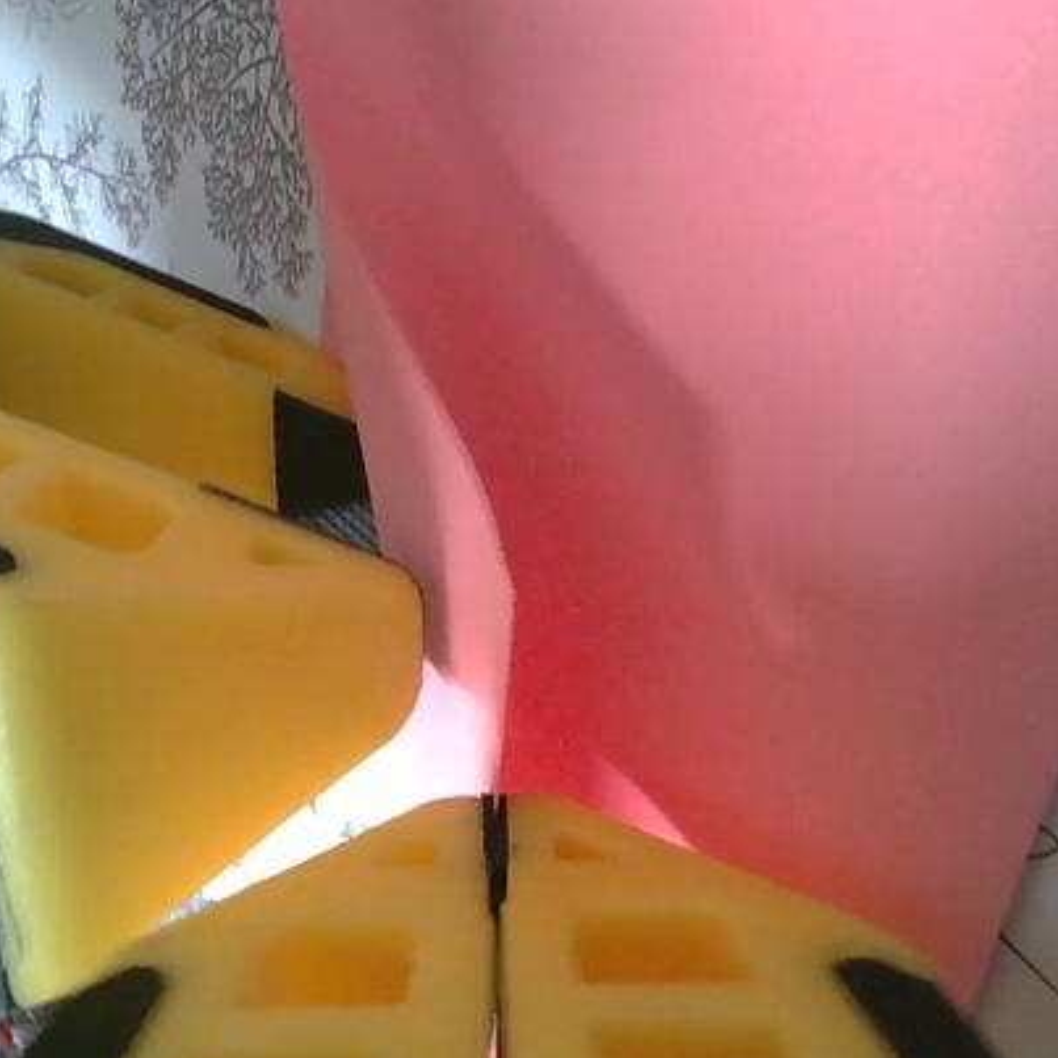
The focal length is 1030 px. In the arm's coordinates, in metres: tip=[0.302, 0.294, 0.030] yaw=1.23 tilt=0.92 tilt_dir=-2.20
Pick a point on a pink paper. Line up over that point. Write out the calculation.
Pink paper: pixel (799, 187)
Spot straight below the gripper: (614, 789)
Gap right in the picture ≈ 0.018 m
Gap up in the picture ≈ 0.058 m
Picture right, in the arm's axes = (cos(yaw), sin(yaw)) = (cos(1.23), sin(1.23)) = (0.334, 0.942)
Picture up, in the arm's axes = (-sin(yaw), cos(yaw)) = (-0.942, 0.334)
Move = gap right · picture right + gap up · picture up = 0.018 · (0.334, 0.942) + 0.058 · (-0.942, 0.334) = (-0.049, 0.036) m
Target = tip + move = (0.302, 0.294) + (-0.049, 0.036) = (0.253, 0.330) m
Length of the move = √((-0.049)² + 0.036²) = 0.061 m
Lined up already (within 0.02 m)? 0.061 ≥ 0.02, so no
